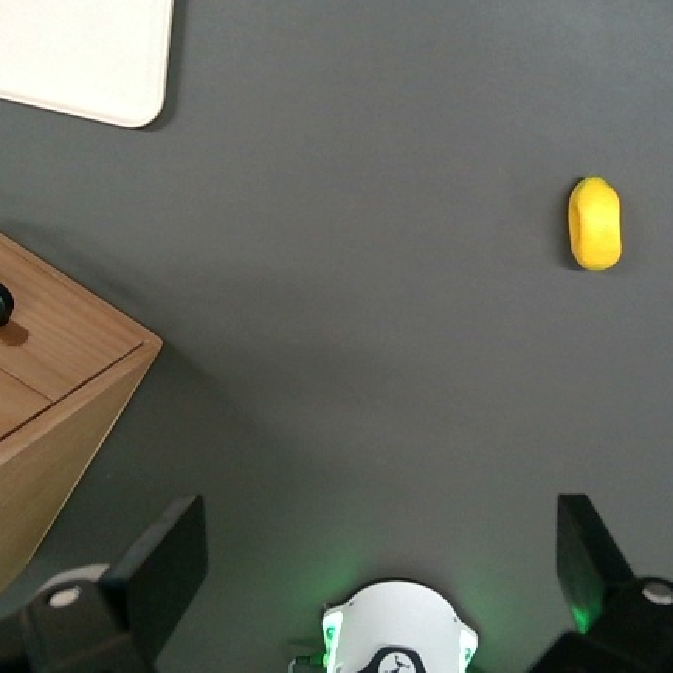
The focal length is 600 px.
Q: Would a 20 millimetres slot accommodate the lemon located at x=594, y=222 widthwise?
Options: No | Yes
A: No
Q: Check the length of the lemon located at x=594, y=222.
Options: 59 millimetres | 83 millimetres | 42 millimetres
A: 83 millimetres
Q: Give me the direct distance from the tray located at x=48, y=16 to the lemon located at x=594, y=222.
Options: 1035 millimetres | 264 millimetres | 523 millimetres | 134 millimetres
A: 523 millimetres
